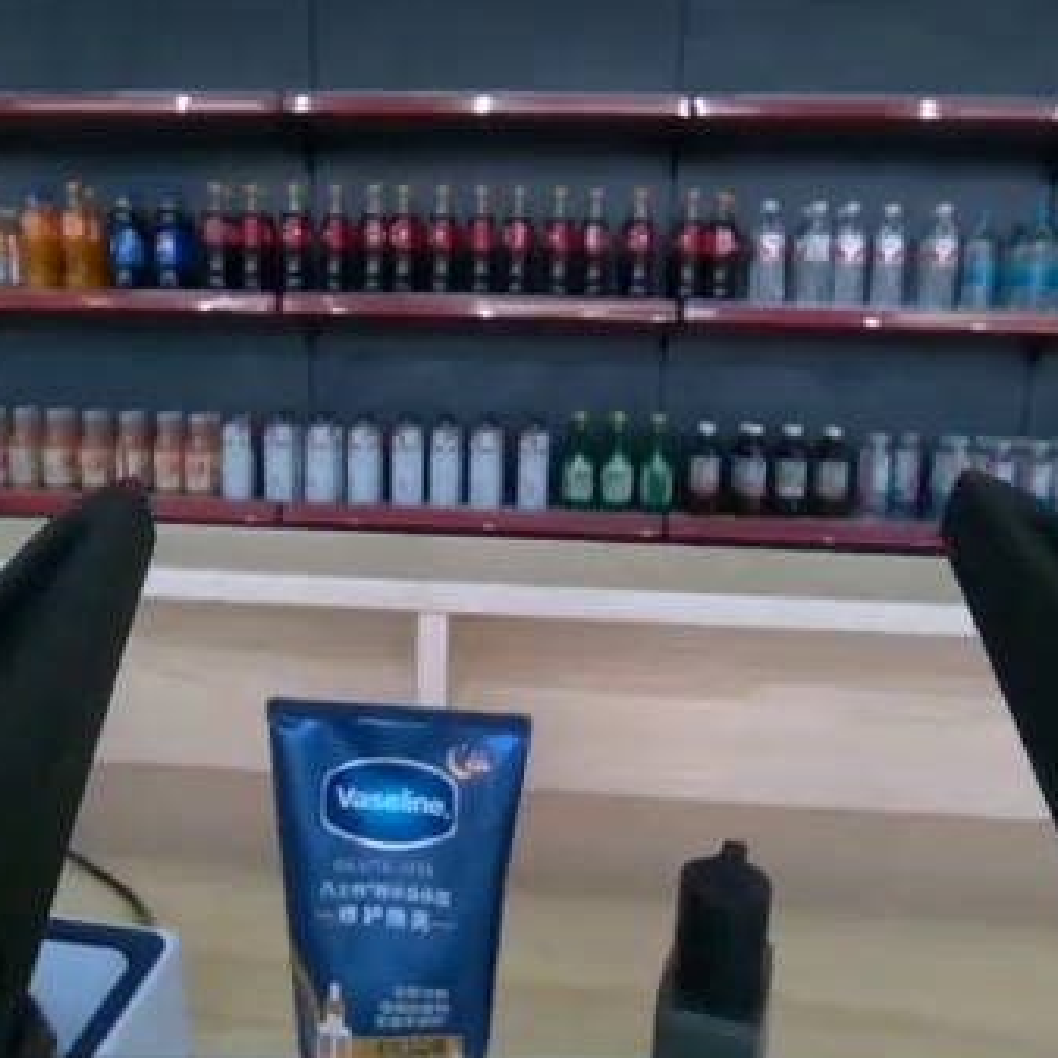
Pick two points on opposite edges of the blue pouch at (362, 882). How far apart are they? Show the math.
Actual size ≈ 6.8 cm
Endpoints: (284, 882), (503, 882)
Size in pixels = 503 − 284 = 219 px
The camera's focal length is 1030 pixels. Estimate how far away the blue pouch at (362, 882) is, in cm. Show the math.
Distance = focal length × actual size / size in pixels = 1030 × 6.8 / 219 = 32.0 cm
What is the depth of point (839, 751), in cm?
66.7
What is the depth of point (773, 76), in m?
1.906
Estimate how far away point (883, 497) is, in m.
1.928
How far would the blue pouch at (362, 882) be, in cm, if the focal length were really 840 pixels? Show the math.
Distance = focal length × actual size / size in pixels = 840 × 6.8 / 219 = 26.1 cm
